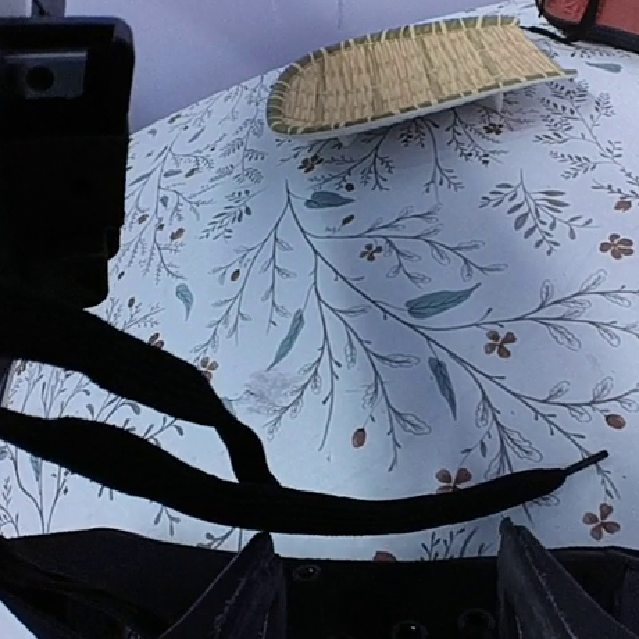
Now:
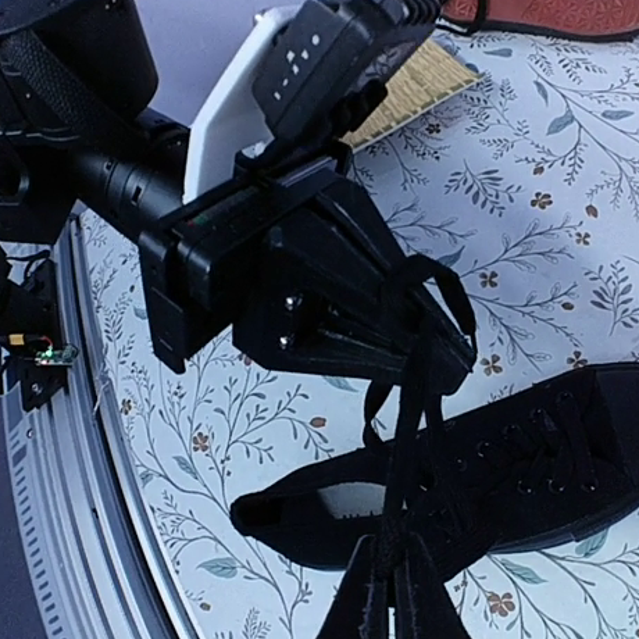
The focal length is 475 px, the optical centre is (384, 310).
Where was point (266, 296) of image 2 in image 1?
out of view
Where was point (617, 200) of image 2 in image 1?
out of view
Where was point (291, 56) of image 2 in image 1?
moved
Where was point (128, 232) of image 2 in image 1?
moved
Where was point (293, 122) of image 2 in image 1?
moved
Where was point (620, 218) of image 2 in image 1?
out of view
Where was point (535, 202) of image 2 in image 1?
[607, 246]
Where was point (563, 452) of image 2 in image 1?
out of view
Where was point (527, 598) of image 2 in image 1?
out of view
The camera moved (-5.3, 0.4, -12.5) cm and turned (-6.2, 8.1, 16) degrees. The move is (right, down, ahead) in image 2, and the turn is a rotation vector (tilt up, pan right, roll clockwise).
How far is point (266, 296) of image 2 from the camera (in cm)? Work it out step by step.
Same point in image 1: out of view, so can't triangulate
Estimated depth ≈ 15.6 cm
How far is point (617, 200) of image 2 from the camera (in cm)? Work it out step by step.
Same point in image 1: out of view, so can't triangulate
Estimated depth ≈ 32.1 cm
